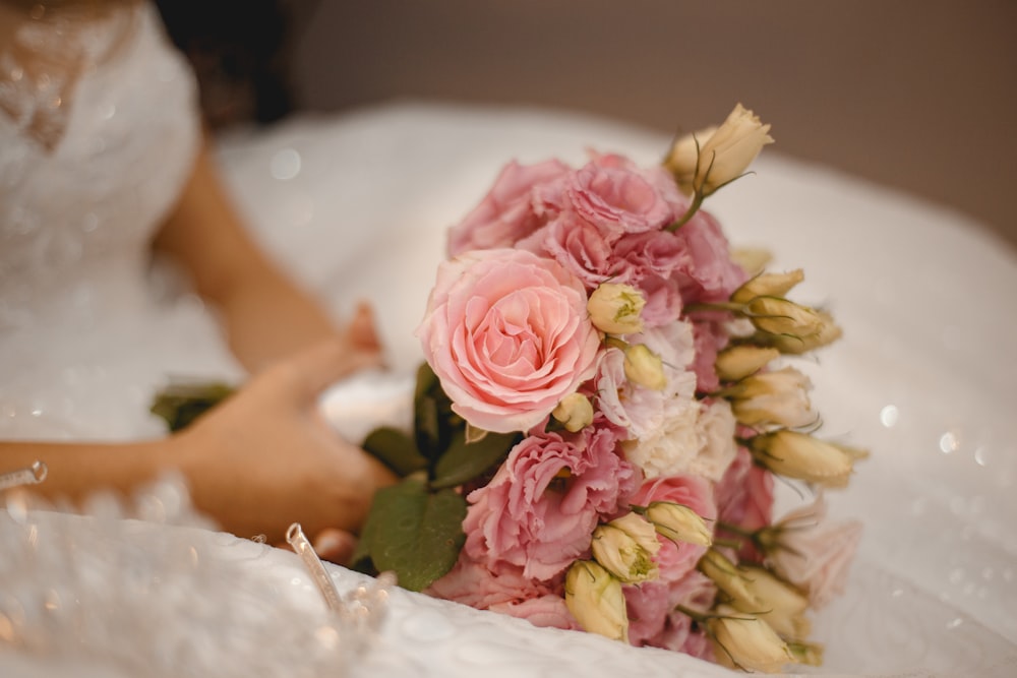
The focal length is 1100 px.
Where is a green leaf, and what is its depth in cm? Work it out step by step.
Location: (415, 532)
Edge pixels: (409, 590), (421, 480)
Span in the image = sqrt((421 - 409)^2 + (590 - 480)^2) = 111 px
True span ≈ 5.0 cm
Depth = focal length * true span / span in the image = 1100 * 5.0 / 111 = 49.5 cm
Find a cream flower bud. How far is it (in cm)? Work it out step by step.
Location: (803, 457)
Edge pixels: (750, 443), (851, 471)
Span in the image = sqrt((851 - 750)^2 + (471 - 443)^2) = 105 px
True span ≈ 4.7 cm
Depth = focal length * true span / span in the image = 1100 * 4.7 / 105 = 49.2 cm
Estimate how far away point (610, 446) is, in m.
0.47
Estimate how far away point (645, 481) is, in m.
0.48
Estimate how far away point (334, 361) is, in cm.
67.3
